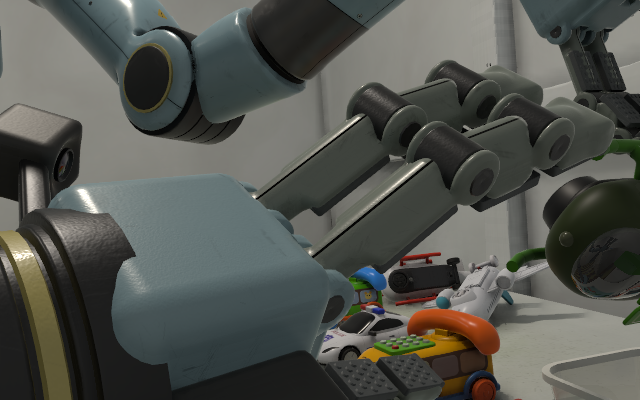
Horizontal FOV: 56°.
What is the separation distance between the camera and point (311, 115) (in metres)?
2.138

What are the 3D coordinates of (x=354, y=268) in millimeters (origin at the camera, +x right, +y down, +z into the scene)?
(8, 16, 142)

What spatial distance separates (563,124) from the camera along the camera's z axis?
6.12 inches

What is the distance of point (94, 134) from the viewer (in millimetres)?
1917

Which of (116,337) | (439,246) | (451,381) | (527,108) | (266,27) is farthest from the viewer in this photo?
(439,246)

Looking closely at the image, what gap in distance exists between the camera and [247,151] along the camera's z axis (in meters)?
2.067

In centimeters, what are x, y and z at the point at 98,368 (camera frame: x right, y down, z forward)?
(-3.7, 2.9, 10.1)

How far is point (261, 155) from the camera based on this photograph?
208.2 centimetres

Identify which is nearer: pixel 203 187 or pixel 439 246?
pixel 203 187

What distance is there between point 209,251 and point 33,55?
6.570ft

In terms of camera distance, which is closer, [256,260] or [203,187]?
[256,260]

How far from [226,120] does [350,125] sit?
38.1 cm

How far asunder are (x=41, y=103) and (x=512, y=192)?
1.967m

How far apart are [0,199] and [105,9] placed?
4.979 ft

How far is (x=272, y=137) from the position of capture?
6.871 feet

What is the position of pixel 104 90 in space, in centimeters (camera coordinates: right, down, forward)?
(-69.5, -35.3, 192.7)

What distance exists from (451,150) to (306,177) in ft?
0.124

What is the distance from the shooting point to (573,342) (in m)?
0.719

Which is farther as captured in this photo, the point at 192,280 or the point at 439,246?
the point at 439,246

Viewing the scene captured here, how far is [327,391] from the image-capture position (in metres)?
0.122

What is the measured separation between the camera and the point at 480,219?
123.5cm

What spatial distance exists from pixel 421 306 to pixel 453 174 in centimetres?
87.9

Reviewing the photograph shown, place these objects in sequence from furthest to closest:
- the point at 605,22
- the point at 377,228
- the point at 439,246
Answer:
the point at 439,246
the point at 605,22
the point at 377,228
